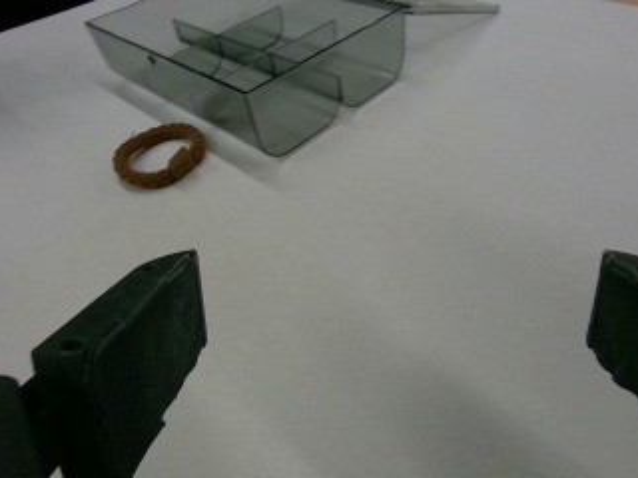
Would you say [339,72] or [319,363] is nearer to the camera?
[319,363]

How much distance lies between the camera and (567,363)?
0.452 ft

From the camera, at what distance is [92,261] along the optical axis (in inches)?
8.15

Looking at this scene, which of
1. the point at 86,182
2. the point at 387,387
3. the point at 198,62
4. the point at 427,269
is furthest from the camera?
the point at 198,62

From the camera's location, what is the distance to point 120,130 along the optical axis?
0.287 metres

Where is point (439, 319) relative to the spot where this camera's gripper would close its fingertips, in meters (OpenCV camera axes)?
(0.026, 0.023, 0.046)

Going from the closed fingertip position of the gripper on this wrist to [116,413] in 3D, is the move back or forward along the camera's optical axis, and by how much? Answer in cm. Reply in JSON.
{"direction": "back", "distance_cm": 4.7}

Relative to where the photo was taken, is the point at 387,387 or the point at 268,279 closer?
the point at 387,387

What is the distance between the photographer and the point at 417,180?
212mm

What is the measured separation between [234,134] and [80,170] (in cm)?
9.3

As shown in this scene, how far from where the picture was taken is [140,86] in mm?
327

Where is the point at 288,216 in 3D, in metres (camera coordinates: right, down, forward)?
(-0.014, -0.011, 0.208)

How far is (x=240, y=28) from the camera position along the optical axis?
0.317m

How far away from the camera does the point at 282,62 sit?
0.277 metres

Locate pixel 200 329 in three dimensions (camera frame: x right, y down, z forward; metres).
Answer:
(-0.023, 0.018, 0.088)

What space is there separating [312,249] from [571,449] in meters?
0.119

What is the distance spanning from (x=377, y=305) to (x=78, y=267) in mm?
138

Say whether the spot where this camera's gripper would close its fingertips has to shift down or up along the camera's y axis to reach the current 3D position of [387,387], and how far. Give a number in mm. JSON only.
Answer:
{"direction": "down", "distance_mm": 43}

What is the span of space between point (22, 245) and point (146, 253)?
0.222ft

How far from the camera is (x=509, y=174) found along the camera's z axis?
205 mm

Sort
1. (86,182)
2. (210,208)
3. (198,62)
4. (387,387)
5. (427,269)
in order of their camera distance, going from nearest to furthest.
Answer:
(387,387)
(427,269)
(210,208)
(86,182)
(198,62)

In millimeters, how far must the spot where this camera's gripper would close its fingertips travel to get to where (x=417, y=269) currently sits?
67

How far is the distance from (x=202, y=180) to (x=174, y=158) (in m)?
0.021

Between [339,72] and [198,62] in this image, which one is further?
[198,62]

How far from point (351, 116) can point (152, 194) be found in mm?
121

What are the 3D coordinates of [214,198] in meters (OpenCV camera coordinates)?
(-0.053, -0.021, 0.226)

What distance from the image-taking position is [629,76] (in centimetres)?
24.8
